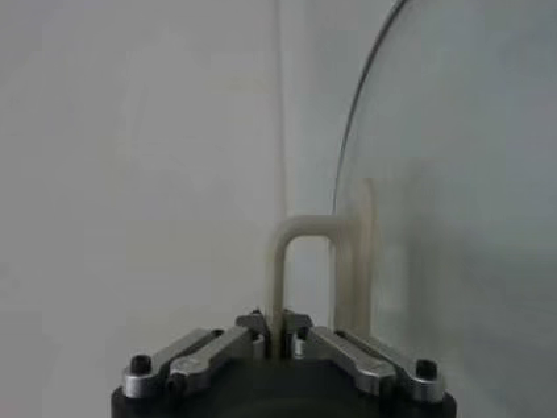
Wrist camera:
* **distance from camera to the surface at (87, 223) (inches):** 22.1
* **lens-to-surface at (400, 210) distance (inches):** 11.0
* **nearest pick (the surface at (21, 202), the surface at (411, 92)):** surface at (411, 92)
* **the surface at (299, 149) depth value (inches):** 21.6
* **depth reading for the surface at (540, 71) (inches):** 6.3
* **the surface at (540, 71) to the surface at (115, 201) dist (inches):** 20.1
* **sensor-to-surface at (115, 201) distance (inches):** 22.2
